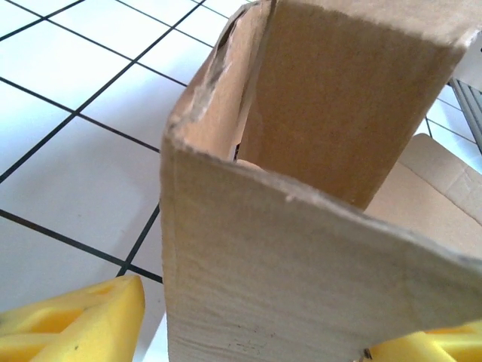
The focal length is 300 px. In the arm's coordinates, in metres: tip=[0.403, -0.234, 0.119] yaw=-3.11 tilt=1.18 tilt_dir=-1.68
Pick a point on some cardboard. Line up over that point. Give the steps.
Cardboard: at (280, 271)
Going straight down, the gripper lands at: (183, 354)
Error right in the image ≈ -0.006 m, after correcting for the viewing angle (in raw pixels, the point is right of the landing spot)
Error up in the image ≈ -0.011 m, after correcting for the viewing angle (in raw pixels, the point is above the landing spot)
Image right, in the arm's axes = (cos(yaw), sin(yaw)) = (cos(-3.11), sin(-3.11)) = (-1.000, -0.032)
Image up, in the arm's axes = (-sin(yaw), cos(yaw)) = (0.032, -1.000)
Move = error right × image right + error up × image up = -0.006 × (-1.000, -0.032) + (-0.011) × (0.032, -1.000) = (0.006, 0.011) m
New position = tip + move = (0.403, -0.234) + (0.006, 0.011) = (0.409, -0.223) m
Distance to move = √(0.006² + 0.011²) = 0.013 m
Already lined up (within 0.02 m)? 0.013 < 0.02, so yes
